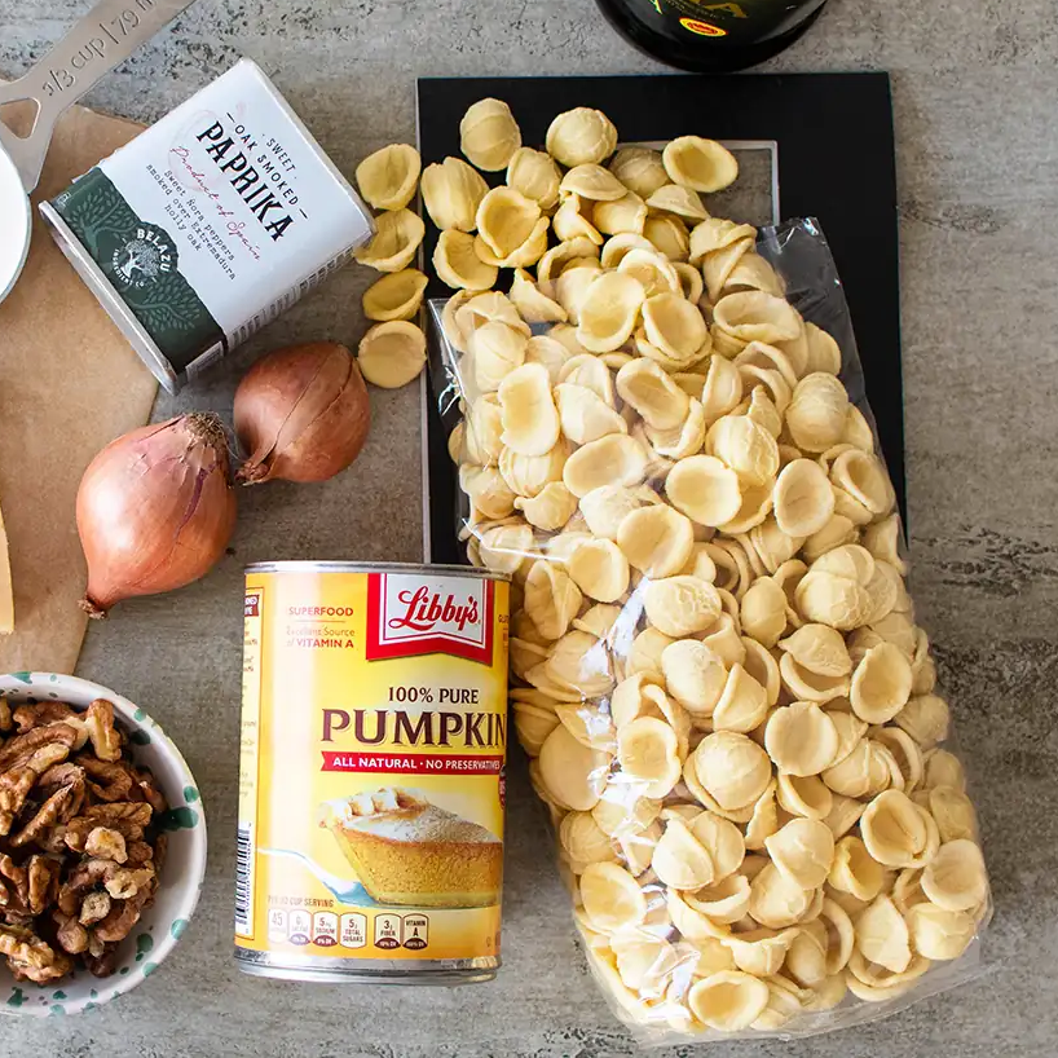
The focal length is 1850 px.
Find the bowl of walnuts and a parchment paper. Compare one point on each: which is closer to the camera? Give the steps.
Bowl of walnuts: at (38, 845), depth ≈ 49.8 cm
Parchment paper: at (27, 444), depth ≈ 55.9 cm
Compare the depths: 49.8 < 55.9
Answer: bowl of walnuts
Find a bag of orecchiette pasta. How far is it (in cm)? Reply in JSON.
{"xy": [702, 605], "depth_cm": 49.9}
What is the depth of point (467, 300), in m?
0.55
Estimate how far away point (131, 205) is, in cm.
52.8
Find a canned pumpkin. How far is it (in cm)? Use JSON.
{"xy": [371, 771], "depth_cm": 48.0}
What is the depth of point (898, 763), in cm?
50.8
